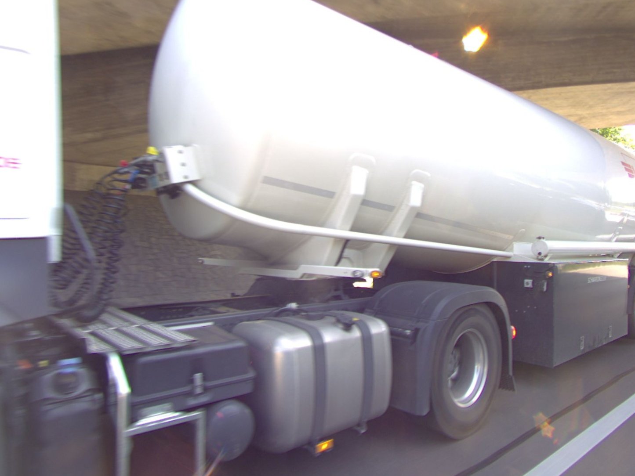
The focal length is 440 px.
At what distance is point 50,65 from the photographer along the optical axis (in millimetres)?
1666

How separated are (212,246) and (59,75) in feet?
2.98

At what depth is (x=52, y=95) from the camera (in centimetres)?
167

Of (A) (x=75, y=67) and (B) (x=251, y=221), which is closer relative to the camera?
(A) (x=75, y=67)

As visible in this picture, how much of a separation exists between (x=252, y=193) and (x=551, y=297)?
3.41 m

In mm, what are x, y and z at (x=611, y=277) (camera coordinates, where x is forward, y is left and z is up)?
(5560, -3760, -482)

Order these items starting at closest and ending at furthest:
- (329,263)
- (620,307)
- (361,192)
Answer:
(361,192) < (329,263) < (620,307)

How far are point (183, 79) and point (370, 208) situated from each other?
6.01 ft

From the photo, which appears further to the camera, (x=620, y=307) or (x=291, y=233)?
(x=620, y=307)

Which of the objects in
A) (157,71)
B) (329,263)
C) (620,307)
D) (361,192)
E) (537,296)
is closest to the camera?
(157,71)

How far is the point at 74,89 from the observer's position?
1718 millimetres

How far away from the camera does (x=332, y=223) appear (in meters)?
3.13

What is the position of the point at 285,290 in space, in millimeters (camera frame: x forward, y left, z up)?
(4962, 358, -582)

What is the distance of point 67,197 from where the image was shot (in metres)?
1.71

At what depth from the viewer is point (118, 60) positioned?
5.97 feet

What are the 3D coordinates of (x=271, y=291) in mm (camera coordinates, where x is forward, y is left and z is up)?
(5070, 536, -599)

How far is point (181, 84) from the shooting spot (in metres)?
1.99

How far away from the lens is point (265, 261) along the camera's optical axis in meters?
4.40

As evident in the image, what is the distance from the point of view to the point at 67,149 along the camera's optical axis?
5.62ft

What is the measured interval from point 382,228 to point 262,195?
3.30 ft

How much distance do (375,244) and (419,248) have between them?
0.40 metres

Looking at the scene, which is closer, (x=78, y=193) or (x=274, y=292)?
(x=78, y=193)

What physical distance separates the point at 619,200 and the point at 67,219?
21.7ft
